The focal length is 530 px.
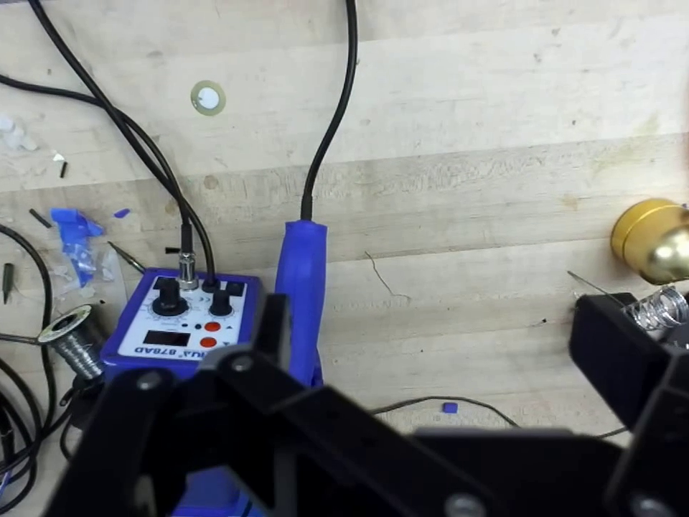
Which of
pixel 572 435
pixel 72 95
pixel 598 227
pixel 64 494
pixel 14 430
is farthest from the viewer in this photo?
pixel 14 430

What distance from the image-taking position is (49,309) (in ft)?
1.534

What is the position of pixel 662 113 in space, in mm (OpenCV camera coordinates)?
(263, -120, 442)

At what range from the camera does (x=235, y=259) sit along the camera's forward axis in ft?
1.557

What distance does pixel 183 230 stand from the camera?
1.400ft

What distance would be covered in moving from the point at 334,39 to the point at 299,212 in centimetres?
14.2

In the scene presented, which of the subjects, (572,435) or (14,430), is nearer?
(572,435)

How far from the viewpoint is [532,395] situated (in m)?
0.566

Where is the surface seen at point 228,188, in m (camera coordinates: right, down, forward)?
(-0.098, -0.059, 0.444)

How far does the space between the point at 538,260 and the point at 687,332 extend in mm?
181

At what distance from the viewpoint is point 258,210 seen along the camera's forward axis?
0.455 metres

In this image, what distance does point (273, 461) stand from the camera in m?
0.098

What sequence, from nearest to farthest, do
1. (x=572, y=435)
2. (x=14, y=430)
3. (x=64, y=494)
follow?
1. (x=64, y=494)
2. (x=572, y=435)
3. (x=14, y=430)

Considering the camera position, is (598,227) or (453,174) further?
(598,227)

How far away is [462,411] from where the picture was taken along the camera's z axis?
570 mm

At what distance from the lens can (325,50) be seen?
402mm

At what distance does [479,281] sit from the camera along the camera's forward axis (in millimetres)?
501

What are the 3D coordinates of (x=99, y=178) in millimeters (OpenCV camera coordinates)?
(-203, -66, 433)

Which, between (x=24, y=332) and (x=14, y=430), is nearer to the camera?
(x=24, y=332)

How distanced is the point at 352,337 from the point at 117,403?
42.6 centimetres

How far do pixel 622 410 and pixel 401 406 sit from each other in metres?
0.441

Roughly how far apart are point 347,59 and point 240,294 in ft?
0.686

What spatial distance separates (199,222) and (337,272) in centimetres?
13.1
